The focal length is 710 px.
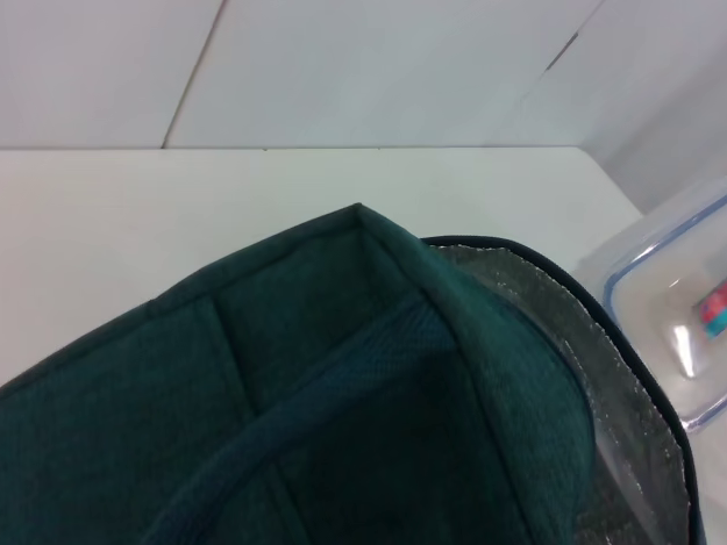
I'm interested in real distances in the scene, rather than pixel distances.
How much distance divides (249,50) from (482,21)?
0.210 metres

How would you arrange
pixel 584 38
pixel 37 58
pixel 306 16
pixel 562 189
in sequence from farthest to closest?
pixel 562 189, pixel 584 38, pixel 306 16, pixel 37 58

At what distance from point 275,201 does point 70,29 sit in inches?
7.57

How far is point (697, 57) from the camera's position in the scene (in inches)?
34.18

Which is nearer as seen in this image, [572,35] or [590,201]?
[572,35]

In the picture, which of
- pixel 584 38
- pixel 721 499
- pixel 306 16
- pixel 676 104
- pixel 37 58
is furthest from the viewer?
pixel 676 104

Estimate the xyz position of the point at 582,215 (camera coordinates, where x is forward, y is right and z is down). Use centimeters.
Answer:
(79.6, 24.3, -6.4)

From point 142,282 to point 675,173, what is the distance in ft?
3.443

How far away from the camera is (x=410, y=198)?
2.097 ft

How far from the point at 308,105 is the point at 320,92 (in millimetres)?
14

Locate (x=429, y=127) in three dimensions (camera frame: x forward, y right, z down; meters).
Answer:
(0.678, 0.063, -0.139)

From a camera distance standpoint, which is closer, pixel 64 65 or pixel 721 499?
pixel 64 65

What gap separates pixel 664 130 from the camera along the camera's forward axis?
1.022 metres

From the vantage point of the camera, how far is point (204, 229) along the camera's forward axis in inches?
18.97

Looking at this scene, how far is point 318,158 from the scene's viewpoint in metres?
0.602

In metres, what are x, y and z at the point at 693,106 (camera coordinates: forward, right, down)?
(0.999, 0.458, -0.231)

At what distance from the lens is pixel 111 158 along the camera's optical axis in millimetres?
478

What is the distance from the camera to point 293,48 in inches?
19.40

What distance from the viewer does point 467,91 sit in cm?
65.9

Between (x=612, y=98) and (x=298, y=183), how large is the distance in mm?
457

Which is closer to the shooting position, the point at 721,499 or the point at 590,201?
the point at 721,499

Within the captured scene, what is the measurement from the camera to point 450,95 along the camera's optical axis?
0.650 meters

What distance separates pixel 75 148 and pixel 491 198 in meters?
0.405
